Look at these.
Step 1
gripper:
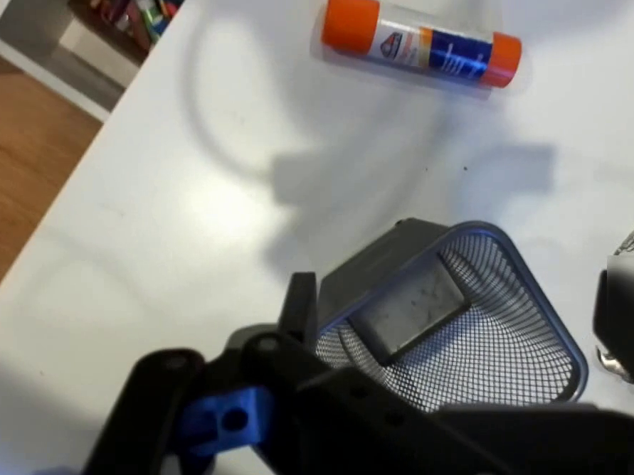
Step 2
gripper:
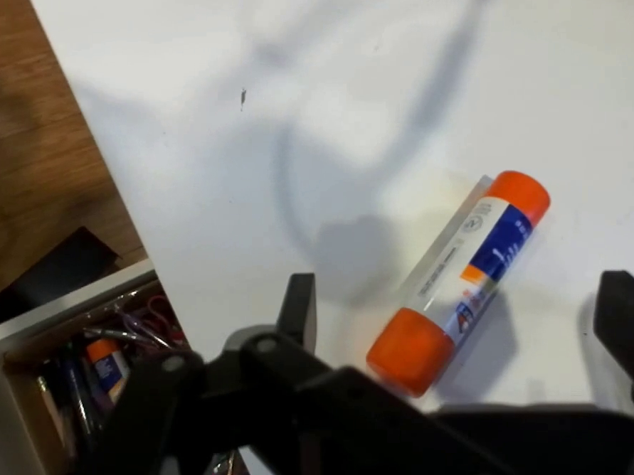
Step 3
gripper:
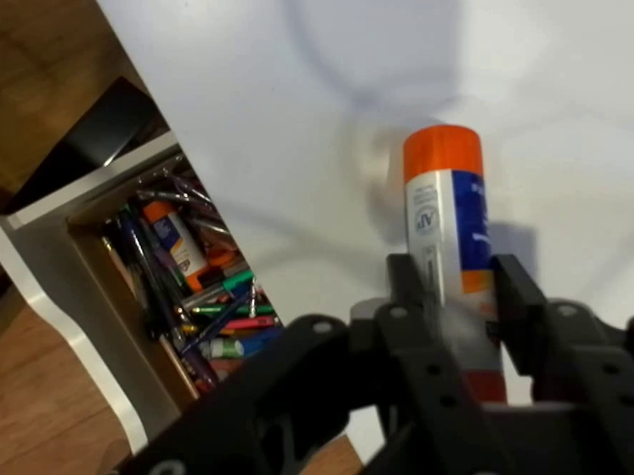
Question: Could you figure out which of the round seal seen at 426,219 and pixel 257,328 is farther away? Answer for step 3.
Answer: pixel 257,328

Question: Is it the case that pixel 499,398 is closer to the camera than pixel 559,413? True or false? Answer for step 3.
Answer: false

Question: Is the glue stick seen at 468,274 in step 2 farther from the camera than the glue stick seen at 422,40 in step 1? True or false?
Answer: false

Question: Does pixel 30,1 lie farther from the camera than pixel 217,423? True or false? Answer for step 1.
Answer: true

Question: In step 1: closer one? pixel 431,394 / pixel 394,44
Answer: pixel 394,44

